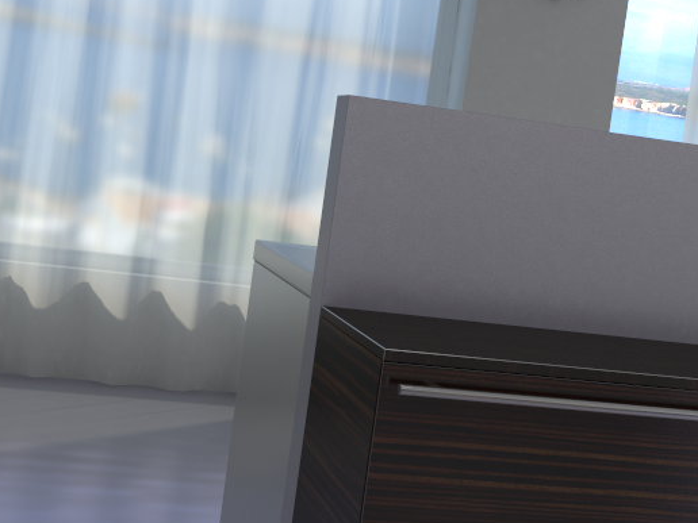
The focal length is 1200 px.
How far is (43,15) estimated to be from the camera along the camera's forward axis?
5.15 m

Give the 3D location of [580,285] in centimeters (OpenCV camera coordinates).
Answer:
(51, 5, 268)

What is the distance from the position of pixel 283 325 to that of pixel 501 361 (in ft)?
2.76

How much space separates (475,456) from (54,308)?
137 inches

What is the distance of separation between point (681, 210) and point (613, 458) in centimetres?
74

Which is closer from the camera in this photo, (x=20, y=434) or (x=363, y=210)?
(x=363, y=210)

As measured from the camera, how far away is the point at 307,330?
2617 mm

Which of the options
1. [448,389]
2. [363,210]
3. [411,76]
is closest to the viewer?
[448,389]

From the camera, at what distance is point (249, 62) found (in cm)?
539

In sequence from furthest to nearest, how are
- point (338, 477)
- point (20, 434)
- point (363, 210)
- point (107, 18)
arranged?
point (107, 18)
point (20, 434)
point (363, 210)
point (338, 477)

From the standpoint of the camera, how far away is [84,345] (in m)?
5.36

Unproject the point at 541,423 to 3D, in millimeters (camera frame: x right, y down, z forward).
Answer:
(343, 289, 2171)

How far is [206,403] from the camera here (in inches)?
209

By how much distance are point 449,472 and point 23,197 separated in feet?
11.6

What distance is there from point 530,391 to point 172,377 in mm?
3463

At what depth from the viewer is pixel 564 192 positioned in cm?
264

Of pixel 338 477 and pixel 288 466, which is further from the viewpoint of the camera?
pixel 288 466

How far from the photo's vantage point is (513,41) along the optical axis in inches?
221

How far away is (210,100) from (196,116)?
0.10m

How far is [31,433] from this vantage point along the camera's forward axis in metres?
4.41

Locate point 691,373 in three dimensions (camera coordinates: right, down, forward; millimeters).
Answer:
(642, 209, 2294)

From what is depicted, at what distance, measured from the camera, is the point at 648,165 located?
2.68 metres
